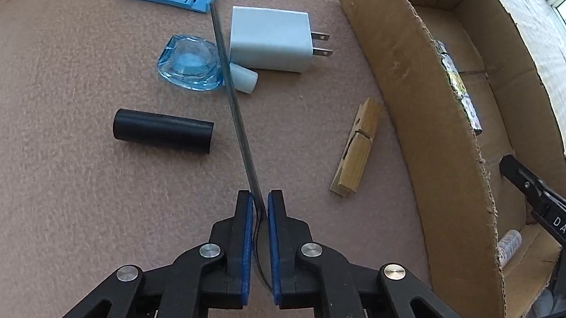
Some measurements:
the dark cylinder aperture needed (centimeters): 1.6
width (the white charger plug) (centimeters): 4.5
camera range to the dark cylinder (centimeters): 12.2
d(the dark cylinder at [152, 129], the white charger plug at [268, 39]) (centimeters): 7.6
